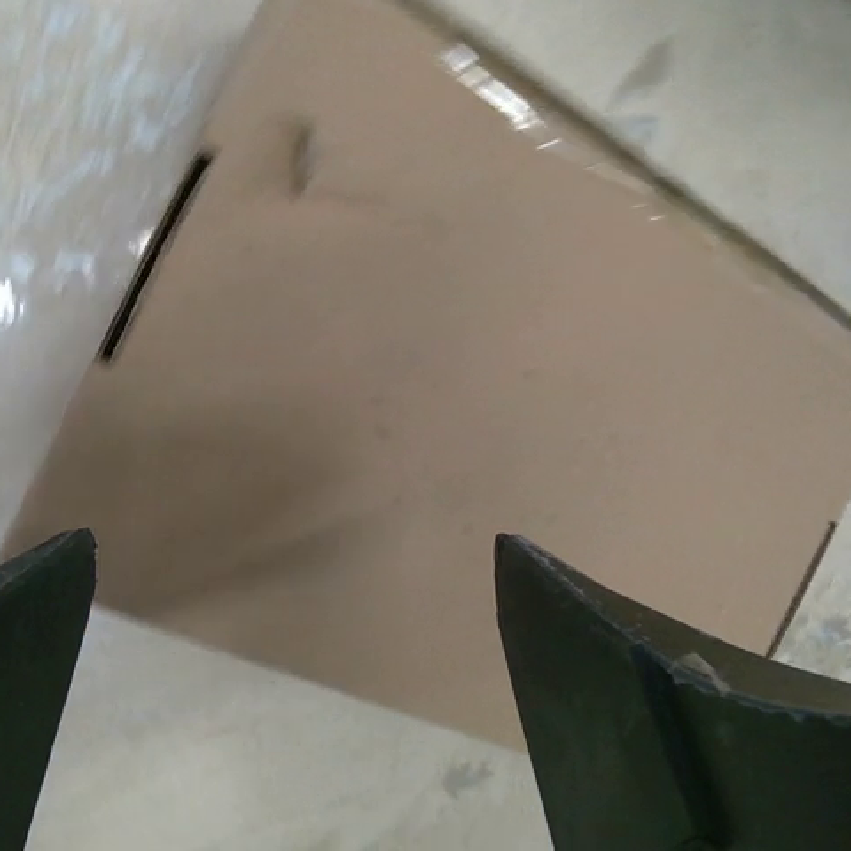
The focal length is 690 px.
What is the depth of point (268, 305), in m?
0.183
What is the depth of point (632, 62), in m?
0.272
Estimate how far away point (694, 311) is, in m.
0.222
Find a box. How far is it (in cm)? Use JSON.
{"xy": [410, 335], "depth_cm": 19.6}
